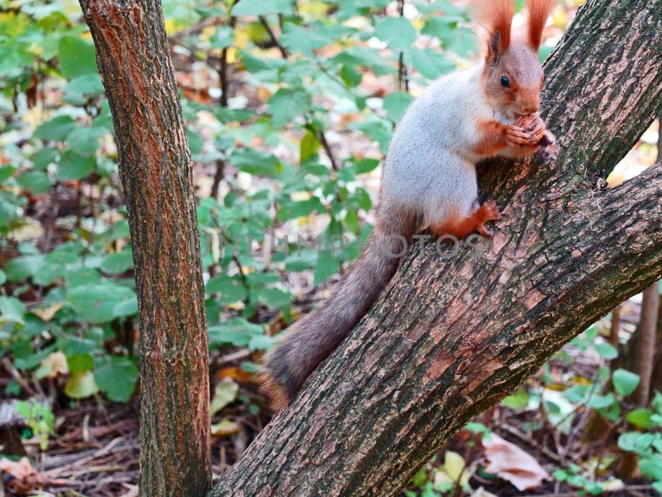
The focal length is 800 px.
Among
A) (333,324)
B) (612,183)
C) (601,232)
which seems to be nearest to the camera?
(601,232)

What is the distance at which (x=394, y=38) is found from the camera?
268 cm

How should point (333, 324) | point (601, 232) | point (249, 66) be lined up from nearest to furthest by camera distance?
point (601, 232) → point (333, 324) → point (249, 66)

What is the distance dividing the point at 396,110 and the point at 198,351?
126 cm

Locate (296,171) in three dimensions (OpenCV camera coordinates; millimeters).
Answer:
(-159, -355, 3676)

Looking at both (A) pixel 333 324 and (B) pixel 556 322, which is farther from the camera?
(A) pixel 333 324

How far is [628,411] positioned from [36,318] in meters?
2.52

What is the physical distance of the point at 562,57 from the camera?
6.73 ft

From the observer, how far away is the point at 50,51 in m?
3.14

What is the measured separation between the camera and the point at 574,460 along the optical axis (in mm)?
3356

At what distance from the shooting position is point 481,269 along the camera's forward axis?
1879 millimetres

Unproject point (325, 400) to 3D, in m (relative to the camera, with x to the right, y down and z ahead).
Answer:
(-0.01, 0.37, 1.94)

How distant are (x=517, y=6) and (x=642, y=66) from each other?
1.20 meters

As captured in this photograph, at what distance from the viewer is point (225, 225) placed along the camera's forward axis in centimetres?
309

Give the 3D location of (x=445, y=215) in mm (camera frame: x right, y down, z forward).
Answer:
(296, -85, 2064)

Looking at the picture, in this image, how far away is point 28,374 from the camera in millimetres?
3670

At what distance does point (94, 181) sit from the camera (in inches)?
167

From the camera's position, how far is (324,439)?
190cm

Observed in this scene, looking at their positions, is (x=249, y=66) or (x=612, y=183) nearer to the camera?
(x=249, y=66)

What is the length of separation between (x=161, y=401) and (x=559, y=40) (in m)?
1.44

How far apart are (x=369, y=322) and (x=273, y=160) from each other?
134 centimetres

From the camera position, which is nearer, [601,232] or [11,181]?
[601,232]

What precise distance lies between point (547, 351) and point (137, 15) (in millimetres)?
1193
